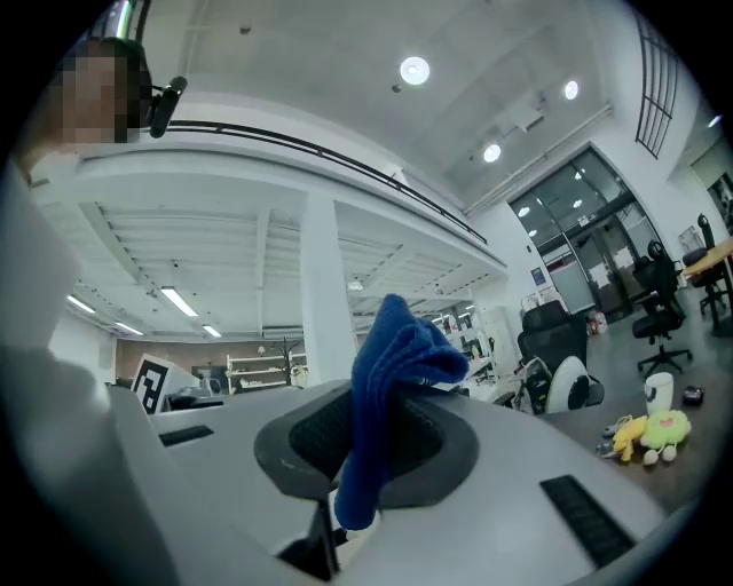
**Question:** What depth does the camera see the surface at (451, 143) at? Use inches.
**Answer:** 142.4 in

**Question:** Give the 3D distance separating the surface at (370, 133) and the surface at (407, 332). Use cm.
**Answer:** 485.2 cm

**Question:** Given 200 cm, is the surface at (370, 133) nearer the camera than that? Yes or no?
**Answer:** no

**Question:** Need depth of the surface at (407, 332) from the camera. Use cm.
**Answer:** 9.4 cm

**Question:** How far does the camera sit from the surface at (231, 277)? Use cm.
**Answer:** 228.0 cm

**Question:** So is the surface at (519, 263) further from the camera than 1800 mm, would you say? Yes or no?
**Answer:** yes

